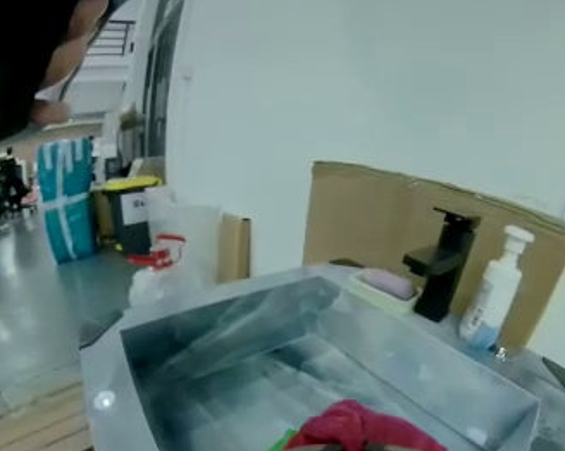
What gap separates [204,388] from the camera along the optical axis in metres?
0.351

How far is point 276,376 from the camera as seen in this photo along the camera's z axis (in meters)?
0.382

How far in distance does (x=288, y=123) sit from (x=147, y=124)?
4.100m

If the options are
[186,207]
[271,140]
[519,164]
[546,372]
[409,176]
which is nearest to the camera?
[546,372]

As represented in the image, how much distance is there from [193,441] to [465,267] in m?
0.495

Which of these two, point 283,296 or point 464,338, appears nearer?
point 464,338

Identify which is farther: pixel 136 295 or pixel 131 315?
pixel 136 295

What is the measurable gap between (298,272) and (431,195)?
286 mm

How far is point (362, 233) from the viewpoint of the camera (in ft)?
1.889

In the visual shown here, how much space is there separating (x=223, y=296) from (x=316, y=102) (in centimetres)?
58.2

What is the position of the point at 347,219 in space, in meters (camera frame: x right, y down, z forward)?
(0.151, -0.018, 0.619)

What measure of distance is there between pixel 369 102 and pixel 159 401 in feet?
2.289

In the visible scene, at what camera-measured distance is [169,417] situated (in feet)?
0.964

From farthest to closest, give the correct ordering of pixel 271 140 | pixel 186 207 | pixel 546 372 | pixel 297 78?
pixel 186 207 > pixel 271 140 > pixel 297 78 > pixel 546 372

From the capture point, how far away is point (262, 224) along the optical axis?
980 millimetres

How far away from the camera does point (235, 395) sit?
0.339 meters

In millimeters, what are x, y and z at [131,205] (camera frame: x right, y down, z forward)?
(-1093, -187, 1939)

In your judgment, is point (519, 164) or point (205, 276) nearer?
point (519, 164)

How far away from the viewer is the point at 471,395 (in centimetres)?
23.0

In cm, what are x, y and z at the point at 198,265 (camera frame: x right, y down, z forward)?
(-37.1, 16.5, 117.2)

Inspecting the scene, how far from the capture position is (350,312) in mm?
420

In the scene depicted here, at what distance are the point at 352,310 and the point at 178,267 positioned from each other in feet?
2.082

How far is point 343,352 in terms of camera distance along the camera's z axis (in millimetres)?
441
